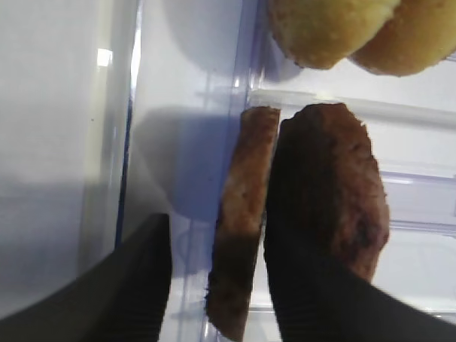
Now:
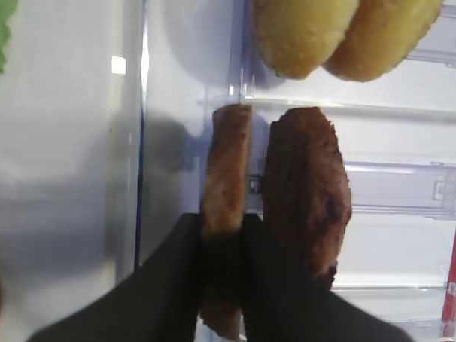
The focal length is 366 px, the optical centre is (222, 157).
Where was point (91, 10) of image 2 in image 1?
out of view
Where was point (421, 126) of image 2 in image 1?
[446, 134]
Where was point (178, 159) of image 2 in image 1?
[172, 158]
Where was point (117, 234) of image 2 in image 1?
[96, 242]
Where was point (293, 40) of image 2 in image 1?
[325, 16]
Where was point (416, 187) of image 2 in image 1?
[436, 201]
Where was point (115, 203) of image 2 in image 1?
[95, 206]
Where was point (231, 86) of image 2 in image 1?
[237, 76]
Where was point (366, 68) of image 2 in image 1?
[409, 58]
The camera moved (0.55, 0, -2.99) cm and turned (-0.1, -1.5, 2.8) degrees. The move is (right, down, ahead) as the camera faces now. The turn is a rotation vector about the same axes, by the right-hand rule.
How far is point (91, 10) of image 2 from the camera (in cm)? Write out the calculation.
In image 1: out of view, so can't triangulate
Estimated depth ≈ 20.4 cm
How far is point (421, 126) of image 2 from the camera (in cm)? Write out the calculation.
In image 1: (446, 134)
Lens distortion: small
Corrected for the turn = (446, 134) rotated by (0.1, 1.5, -2.8) degrees = (458, 122)
Disparity in x = 458 - 421 = 37 px
Pixels from centre = 458 - 222 = 236 px
Depth = (focal length * move right - pixels from centre * move ahead) / disparity = (366 * 0.55 - 236 * (-2.99)) / 37 = (201.3 - (-705.64)) / 37 = 906.94 / 37 = 24.5 cm
